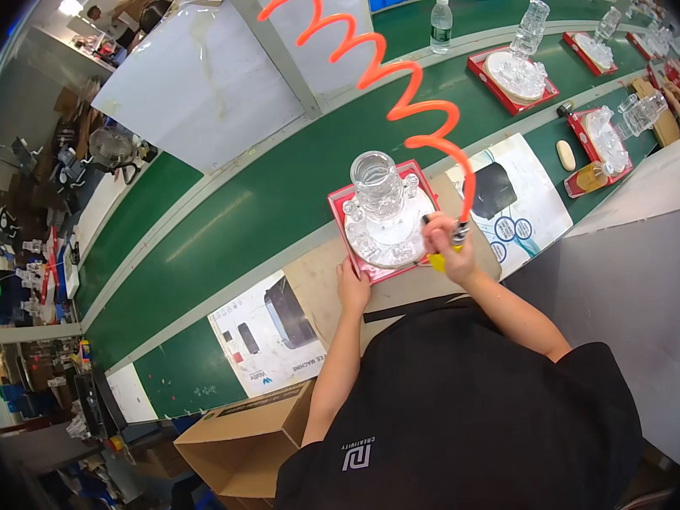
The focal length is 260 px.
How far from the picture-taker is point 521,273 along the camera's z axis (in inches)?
36.52

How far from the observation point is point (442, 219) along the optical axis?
1.205 feet

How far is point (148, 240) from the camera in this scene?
0.84 m

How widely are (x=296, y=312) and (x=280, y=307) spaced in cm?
4.8

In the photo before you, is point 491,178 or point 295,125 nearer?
point 491,178

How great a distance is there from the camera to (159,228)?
2.721ft

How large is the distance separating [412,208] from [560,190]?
1.517 ft

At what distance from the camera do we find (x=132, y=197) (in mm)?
827

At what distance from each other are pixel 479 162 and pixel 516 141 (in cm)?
15.2

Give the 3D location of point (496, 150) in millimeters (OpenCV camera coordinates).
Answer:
(420, -282, 573)

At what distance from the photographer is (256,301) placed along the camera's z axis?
704mm

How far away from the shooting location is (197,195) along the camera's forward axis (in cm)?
79.0

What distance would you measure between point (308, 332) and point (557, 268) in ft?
2.51

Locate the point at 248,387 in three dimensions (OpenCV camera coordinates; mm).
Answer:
(-287, 411, 704)

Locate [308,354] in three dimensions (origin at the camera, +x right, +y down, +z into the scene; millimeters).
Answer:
(-84, 266, 665)

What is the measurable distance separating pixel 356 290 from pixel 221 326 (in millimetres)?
464

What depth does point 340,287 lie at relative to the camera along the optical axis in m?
0.58

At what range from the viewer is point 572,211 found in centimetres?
50.3

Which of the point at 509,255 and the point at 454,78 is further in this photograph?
the point at 454,78

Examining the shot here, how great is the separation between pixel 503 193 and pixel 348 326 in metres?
0.51
